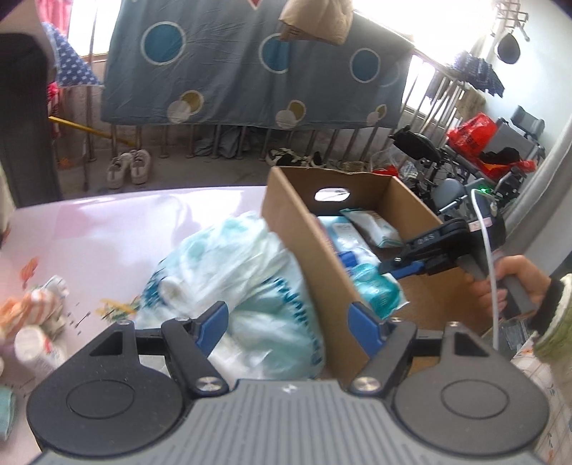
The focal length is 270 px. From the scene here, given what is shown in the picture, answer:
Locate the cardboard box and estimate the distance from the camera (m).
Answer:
(296, 250), 0.348 m

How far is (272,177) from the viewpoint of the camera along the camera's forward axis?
15.93 inches

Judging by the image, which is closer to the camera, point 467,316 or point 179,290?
point 179,290

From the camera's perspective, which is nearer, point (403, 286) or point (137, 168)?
point (403, 286)

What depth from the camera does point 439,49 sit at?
1.212 metres

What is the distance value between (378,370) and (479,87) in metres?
1.874

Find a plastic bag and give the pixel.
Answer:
[243, 286]

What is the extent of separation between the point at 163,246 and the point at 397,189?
459 mm

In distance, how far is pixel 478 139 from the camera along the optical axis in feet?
3.668

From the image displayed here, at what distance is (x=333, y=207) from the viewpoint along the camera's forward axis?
0.532 m

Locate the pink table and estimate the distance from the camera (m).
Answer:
(107, 229), 0.368 m

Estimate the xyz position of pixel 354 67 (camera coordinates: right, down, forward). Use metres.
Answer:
(0.345, -0.965, 1.184)

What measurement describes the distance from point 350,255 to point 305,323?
20.3 cm

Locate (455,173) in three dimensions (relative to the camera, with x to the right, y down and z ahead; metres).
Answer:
(1.059, -0.461, 1.429)

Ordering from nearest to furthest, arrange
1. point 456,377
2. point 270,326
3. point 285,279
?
1. point 456,377
2. point 270,326
3. point 285,279

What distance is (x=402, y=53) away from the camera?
114.9cm

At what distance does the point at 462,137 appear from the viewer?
1.201 meters

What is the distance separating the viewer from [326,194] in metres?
0.514

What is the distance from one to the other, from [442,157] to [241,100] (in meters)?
1.216

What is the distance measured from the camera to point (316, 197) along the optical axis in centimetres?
51.0
